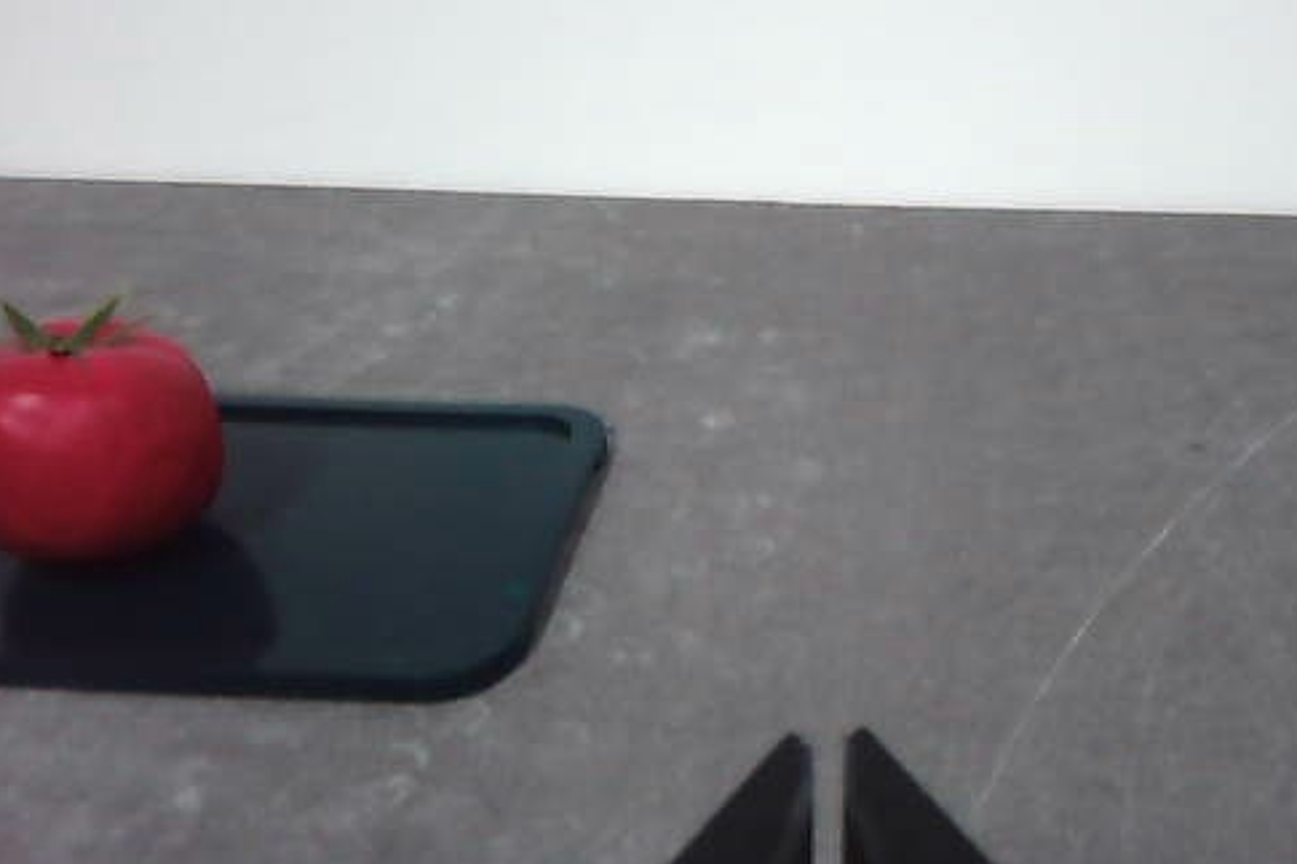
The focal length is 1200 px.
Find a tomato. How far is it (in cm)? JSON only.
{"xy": [78, 442], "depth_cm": 34.0}
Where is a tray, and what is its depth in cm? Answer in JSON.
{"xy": [375, 552], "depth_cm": 38.7}
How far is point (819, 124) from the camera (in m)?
0.685
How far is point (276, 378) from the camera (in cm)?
49.9
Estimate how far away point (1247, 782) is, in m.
0.313
